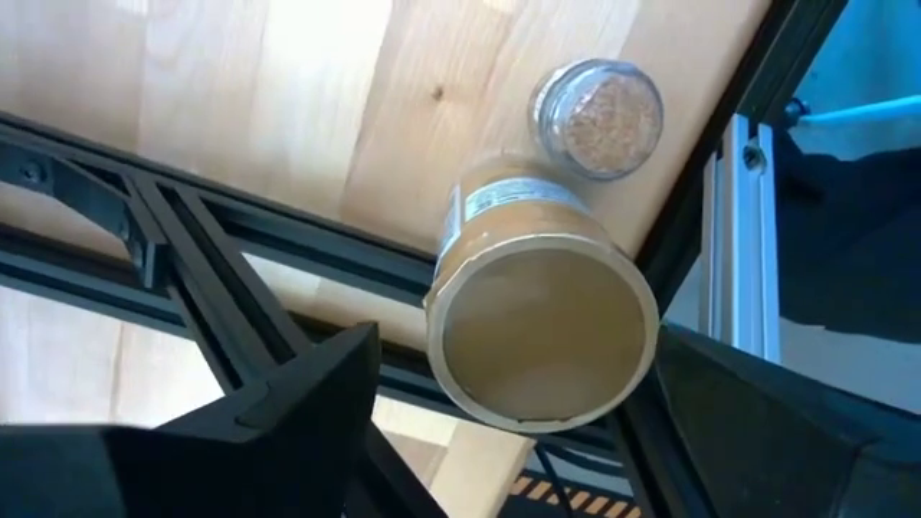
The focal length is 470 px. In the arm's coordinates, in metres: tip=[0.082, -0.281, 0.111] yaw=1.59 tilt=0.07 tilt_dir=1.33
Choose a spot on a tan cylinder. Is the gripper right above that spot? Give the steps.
Tan cylinder: pixel (540, 311)
Going straight down, the gripper lands at: (502, 326)
Offset right in the picture ≈ 0.010 m
Offset up in the picture ≈ 0.004 m
Picture right, in the arm's axes = (cos(yaw), sin(yaw)) = (cos(1.59), sin(1.59)) = (-0.019, 1.000)
Picture up, in the arm's axes = (-sin(yaw), cos(yaw)) = (-1.000, -0.019)
Move = offset right * picture right + offset up * picture up = 0.010 * (-0.019, 1.000) + 0.004 * (-1.000, -0.019) = (-0.004, 0.010) m
Goal = tip + move = (0.082, -0.281) + (-0.004, 0.010) = (0.078, -0.271) m
Distance to move = sqrt((-0.004)^2 + 0.010^2) = 0.011 m
Lined up (within 0.02 m)? 0.011 < 0.02, so yes
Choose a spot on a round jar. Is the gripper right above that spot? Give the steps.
Round jar: pixel (597, 117)
Going straight down, the gripper lands at: (502, 326)
Offset right in the picture ≈ 0.037 m
Offset up in the picture ≈ 0.047 m
Picture right, in the arm's axes = (cos(yaw), sin(yaw)) = (cos(1.59), sin(1.59)) = (-0.019, 1.000)
Picture up, in the arm's axes = (-sin(yaw), cos(yaw)) = (-1.000, -0.019)
Move = offset right * picture right + offset up * picture up = 0.037 * (-0.019, 1.000) + 0.047 * (-1.000, -0.019) = (-0.048, 0.036) m
Goal = tip + move = (0.082, -0.281) + (-0.048, 0.036) = (0.034, -0.245) m
Distance to move = sqrt((-0.048)^2 + 0.036^2) = 0.060 m
Lined up (within 0.02 m)? 0.060 >= 0.02, so no
